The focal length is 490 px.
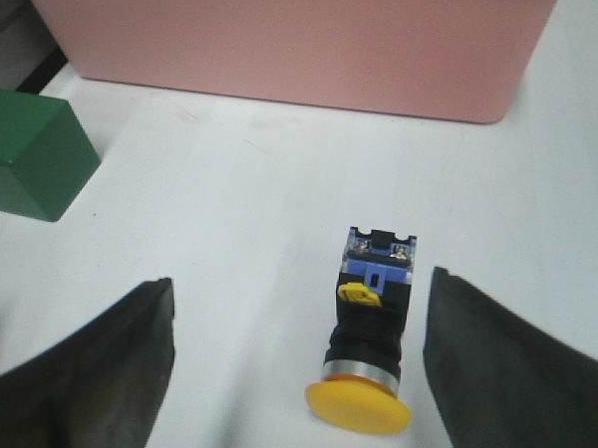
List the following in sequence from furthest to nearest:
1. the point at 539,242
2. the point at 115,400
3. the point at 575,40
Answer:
the point at 575,40 > the point at 539,242 > the point at 115,400

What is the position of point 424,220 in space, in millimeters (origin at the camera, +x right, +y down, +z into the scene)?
(66, -2, 261)

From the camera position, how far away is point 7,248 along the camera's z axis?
10.42 inches

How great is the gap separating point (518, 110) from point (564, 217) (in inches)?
3.31

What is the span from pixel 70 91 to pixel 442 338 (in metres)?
0.327

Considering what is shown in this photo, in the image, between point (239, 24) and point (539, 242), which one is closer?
point (539, 242)

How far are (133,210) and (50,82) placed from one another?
0.148 meters

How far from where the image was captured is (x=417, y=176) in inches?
10.99

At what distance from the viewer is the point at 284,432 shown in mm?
204

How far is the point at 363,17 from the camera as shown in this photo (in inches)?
10.00

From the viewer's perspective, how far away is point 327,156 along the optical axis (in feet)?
0.961

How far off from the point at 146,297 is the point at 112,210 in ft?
0.624

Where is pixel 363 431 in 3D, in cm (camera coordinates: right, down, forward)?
(2.5, 8.1, 19.9)

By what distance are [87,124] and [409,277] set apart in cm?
23.6

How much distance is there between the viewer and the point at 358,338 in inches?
7.66

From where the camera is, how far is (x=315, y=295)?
0.785 feet

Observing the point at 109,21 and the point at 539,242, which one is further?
the point at 109,21

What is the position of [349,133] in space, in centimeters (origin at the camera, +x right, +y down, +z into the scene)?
(3.1, -5.6, 30.3)

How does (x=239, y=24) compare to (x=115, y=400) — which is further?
(x=239, y=24)

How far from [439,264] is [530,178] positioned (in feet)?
0.258

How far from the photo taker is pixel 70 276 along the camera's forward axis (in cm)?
25.2

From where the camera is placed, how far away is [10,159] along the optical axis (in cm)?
23.8

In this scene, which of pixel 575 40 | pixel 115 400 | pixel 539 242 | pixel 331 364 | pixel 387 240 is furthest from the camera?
pixel 575 40
